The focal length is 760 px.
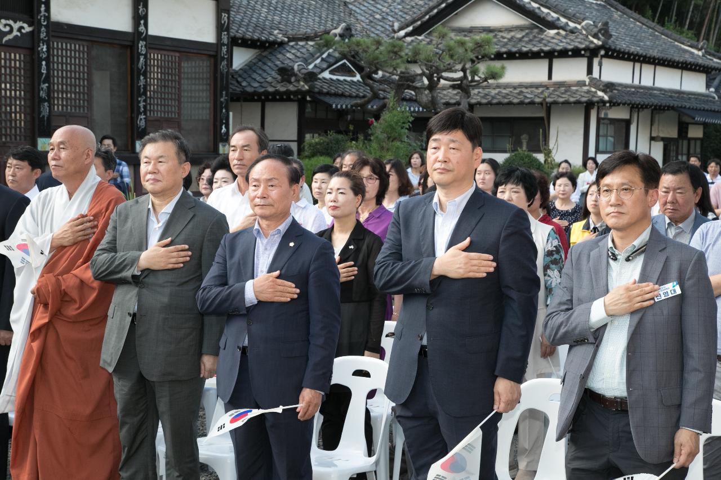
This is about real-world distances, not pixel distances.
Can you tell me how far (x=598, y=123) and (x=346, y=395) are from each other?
744 inches

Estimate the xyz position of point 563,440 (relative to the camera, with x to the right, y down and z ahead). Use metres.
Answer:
(0.95, 0.94, 3.57)

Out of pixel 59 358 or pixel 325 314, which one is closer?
pixel 325 314

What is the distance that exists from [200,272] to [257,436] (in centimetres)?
89

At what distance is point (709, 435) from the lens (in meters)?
3.22

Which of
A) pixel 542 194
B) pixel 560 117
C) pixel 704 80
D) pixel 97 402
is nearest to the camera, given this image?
pixel 97 402

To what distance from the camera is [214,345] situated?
3785mm

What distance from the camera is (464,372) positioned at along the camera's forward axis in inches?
123

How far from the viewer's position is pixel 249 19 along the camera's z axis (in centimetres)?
2002

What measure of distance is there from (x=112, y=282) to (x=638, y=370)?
2.53 m

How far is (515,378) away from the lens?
3115mm

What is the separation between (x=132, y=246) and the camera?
3945 millimetres

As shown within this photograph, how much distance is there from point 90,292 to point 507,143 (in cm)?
1969

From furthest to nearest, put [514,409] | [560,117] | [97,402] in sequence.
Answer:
1. [560,117]
2. [97,402]
3. [514,409]

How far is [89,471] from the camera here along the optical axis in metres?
4.22

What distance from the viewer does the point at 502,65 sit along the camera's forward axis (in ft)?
58.6

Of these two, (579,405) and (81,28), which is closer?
(579,405)

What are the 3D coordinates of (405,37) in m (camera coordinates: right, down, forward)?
(1.45, -6.45, 24.39)

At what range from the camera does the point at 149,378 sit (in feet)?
12.4

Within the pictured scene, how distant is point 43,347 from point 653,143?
23411mm

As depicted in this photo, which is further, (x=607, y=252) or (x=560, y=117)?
(x=560, y=117)

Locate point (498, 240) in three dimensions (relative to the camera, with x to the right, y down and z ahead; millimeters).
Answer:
(568, 2, 3137)

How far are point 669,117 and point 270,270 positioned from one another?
24.4 meters
